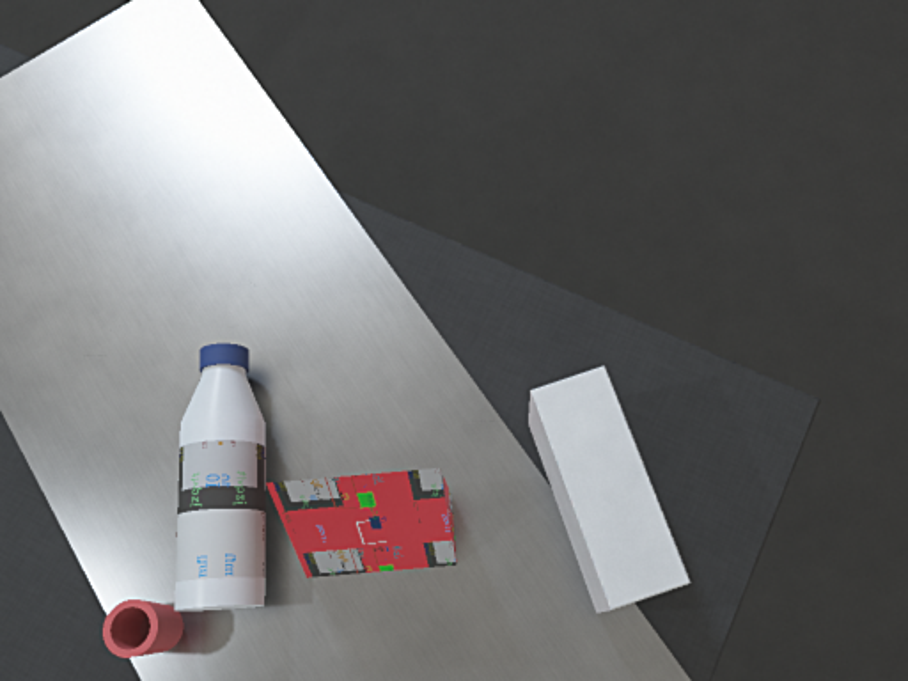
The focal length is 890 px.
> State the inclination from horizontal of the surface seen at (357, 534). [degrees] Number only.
65
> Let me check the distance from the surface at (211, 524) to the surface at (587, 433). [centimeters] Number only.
22
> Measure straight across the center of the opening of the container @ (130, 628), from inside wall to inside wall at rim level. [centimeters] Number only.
2
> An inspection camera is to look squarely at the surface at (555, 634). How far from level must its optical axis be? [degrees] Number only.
90
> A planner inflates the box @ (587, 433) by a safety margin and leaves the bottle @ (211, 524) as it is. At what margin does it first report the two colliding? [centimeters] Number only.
16
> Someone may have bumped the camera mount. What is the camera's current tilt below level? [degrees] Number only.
72
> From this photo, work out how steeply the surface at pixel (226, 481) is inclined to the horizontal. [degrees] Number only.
23
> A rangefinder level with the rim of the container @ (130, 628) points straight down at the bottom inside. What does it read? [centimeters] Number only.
4
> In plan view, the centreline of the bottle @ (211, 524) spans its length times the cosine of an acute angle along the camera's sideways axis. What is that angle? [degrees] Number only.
86
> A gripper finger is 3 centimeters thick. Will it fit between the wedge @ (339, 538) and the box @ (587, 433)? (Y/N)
Y
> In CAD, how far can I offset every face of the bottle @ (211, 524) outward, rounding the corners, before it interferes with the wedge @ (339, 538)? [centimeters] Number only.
2
